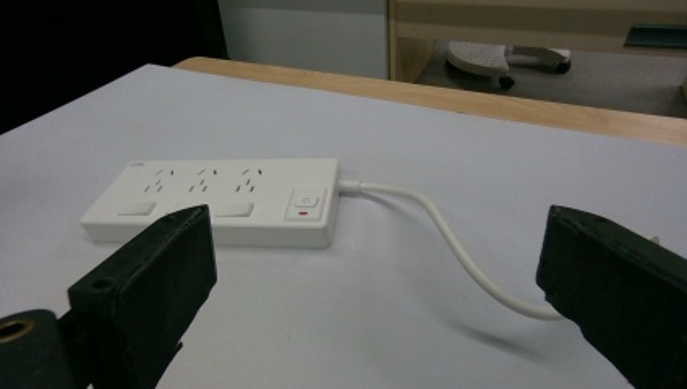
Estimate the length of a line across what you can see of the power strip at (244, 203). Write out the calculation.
Actual size ≈ 21.5 cm
Opposite edges: (94, 203), (336, 203)
Size in pixels = 336 − 94 = 242 px
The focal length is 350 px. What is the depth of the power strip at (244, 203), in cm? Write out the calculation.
Depth = focal length × actual size ÷ size in pixels = 350 × 21.5 ÷ 242 = 31.1 cm
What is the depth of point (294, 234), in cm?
27.0
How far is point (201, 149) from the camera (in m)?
0.402
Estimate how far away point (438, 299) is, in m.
0.235
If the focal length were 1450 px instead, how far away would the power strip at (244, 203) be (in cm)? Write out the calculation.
Depth = focal length × actual size ÷ size in pixels = 1450 × 21.5 ÷ 242 = 128.8 cm
